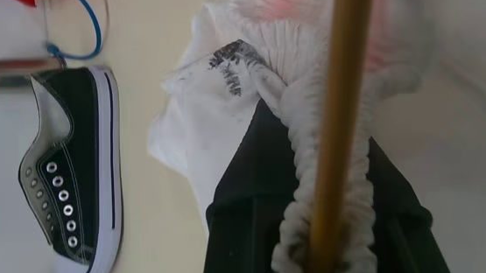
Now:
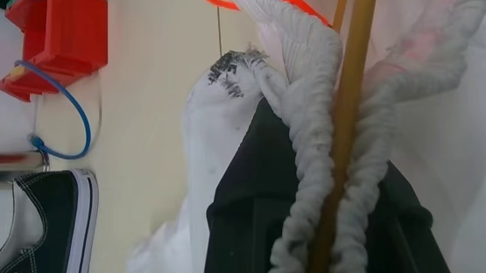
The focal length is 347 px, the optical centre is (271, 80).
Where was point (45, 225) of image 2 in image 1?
[70, 118]
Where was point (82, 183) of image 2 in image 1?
[100, 78]
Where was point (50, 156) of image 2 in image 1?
[66, 59]
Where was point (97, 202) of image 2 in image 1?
[118, 96]
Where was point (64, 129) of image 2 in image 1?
[75, 30]
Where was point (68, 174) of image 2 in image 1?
[85, 70]
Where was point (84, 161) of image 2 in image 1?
[99, 58]
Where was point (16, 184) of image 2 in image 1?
[33, 79]
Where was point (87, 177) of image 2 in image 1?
[103, 72]
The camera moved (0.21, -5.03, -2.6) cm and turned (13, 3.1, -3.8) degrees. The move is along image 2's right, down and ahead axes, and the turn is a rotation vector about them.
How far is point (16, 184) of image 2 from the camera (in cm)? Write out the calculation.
In image 1: (33, 79)
Lens distortion: too large to triangulate
Estimated depth ~ 36.2 cm
